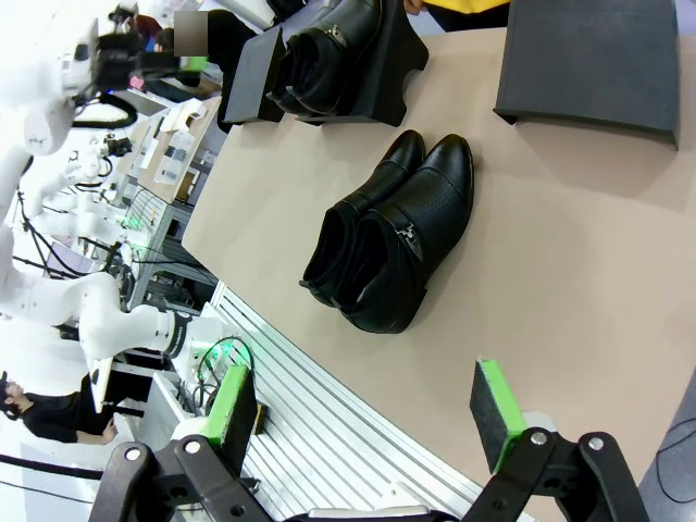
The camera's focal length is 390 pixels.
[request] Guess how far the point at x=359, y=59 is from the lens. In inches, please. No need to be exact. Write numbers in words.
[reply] Twenty-two inches
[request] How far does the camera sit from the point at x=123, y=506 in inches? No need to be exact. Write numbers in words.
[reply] Three inches
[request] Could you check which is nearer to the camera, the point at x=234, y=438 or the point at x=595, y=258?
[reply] The point at x=234, y=438
